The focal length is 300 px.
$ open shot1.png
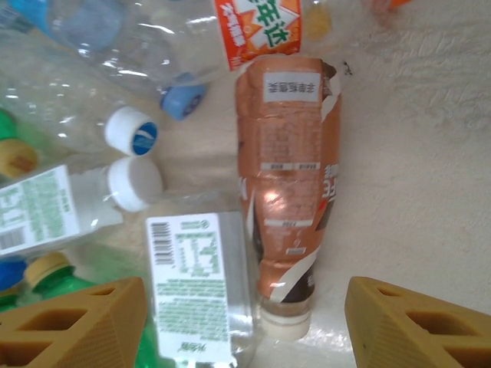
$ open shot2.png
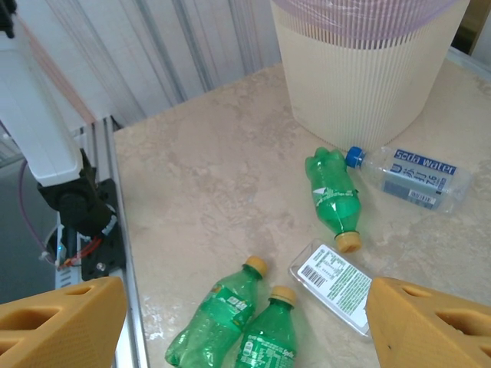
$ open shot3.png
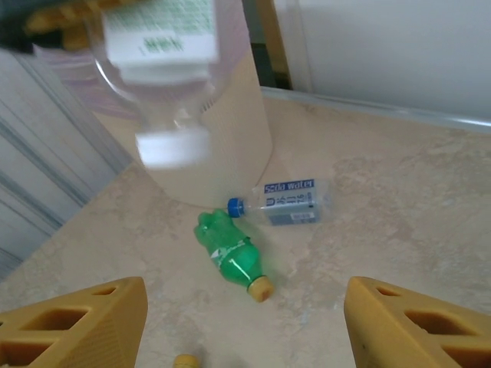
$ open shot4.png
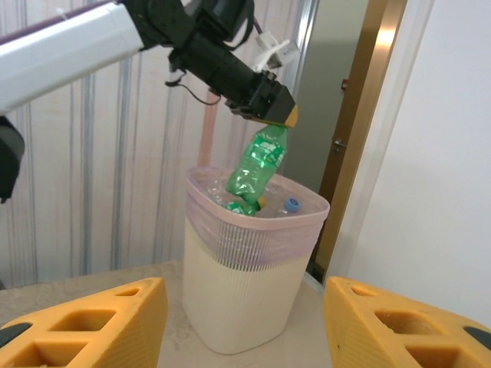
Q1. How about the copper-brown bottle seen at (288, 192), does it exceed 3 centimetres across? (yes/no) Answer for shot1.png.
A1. Yes.

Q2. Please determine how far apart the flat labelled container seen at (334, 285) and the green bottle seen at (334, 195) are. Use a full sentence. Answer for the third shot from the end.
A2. Between the flat labelled container seen at (334, 285) and the green bottle seen at (334, 195), the distance is 11.6 centimetres.

